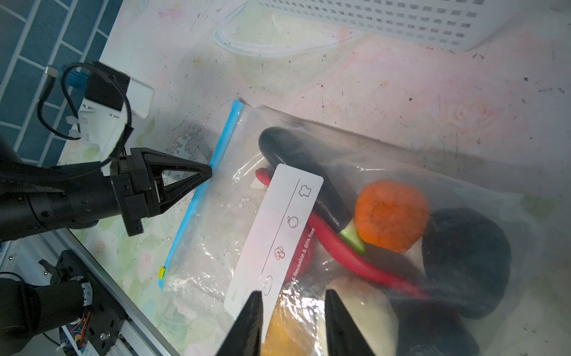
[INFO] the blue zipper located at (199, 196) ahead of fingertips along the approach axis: 0.193 meters
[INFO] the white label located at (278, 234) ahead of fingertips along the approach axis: 0.077 meters
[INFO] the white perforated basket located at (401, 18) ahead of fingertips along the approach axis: 0.186 meters
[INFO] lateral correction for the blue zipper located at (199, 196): Left
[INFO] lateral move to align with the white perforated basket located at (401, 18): Right by 0.113 meters
